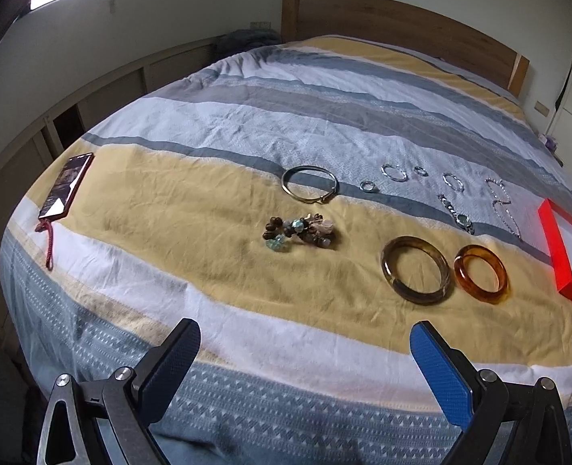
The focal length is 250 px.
Measure the spot at (274, 50) to the spot at (302, 420), straight line. Give it in cm. Leave out the unit.
140.4
What is the depth value of the spot at (302, 420) in cm? Leave out the unit.
11.6
In this image, which is closer: the spot at (154, 366) or the spot at (274, 50)?
spot at (154, 366)
Please give distance of the spot at (390, 99) from the spot at (104, 142). Give it in cm. Leave out the unit.
69.6
Is the spot at (104, 142) less than 25 cm from the camera?
nope
Which is more close to camera, the spot at (419, 422) or the spot at (390, 99)?
spot at (419, 422)
If I'm looking through this camera, how far away is the spot at (435, 243) in cm? Leave out the unit.
24.2
